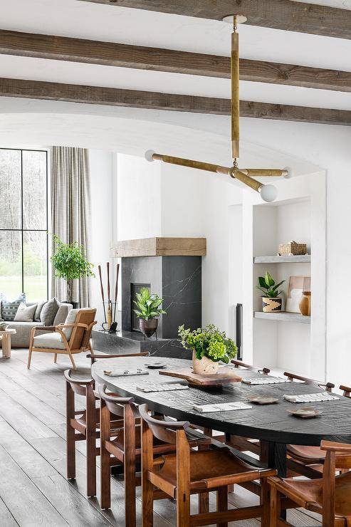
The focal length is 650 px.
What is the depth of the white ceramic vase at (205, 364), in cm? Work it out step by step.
Opposite edges: (192, 357), (218, 370)
Physical size ≈ 16.1 cm
Apparent size = √((218 - 192)² + (370 - 357)²) = 29 px
Depth = focal length × physical size / apparent size = 650 × 16.1 / 29 = 360.9 cm
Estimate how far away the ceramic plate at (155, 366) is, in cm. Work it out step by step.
Opposite edges: (145, 366), (166, 366)
Physical size ≈ 13.3 cm
Apparent size = 166 - 145 = 21 px
Depth = focal length × physical size / apparent size = 650 × 13.3 / 21 = 411.7 cm
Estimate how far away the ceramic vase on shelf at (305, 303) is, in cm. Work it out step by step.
Opposite edges: (305, 290), (304, 316)
Physical size ≈ 26.3 cm
Apparent size = √((305 - 304)² + (316 - 290)²) = 26 px
Depth = focal length × physical size / apparent size = 650 × 26.3 / 26 = 657.5 cm
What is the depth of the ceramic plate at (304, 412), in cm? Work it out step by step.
Opposite edges: (288, 413), (321, 413)
Physical size ≈ 14.4 cm
Apparent size = 321 - 288 = 33 px
Depth = focal length × physical size / apparent size = 650 × 14.4 / 33 = 283.6 cm
